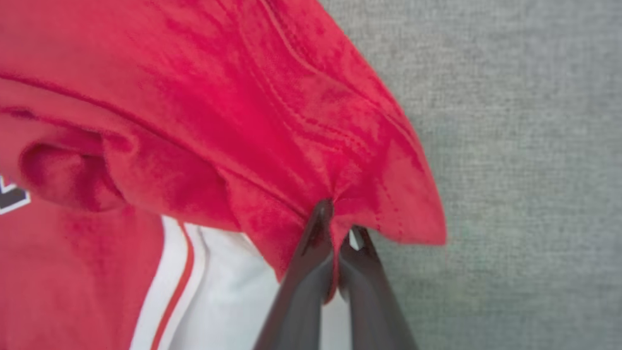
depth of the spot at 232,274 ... 4 inches
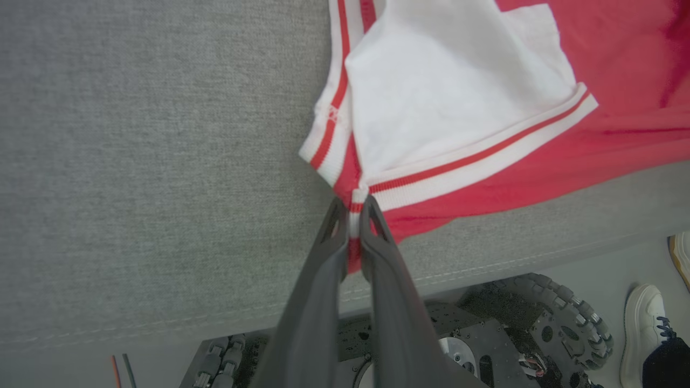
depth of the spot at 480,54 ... 5 inches
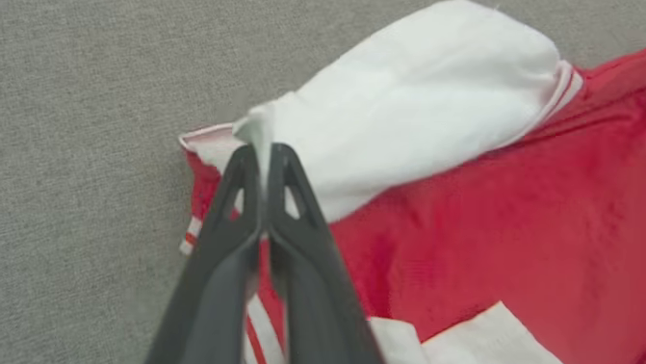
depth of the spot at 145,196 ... 8 inches
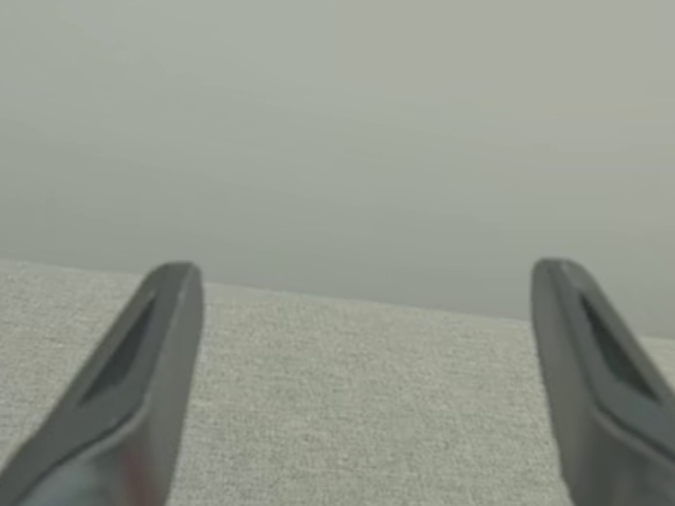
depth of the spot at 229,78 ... 26 inches
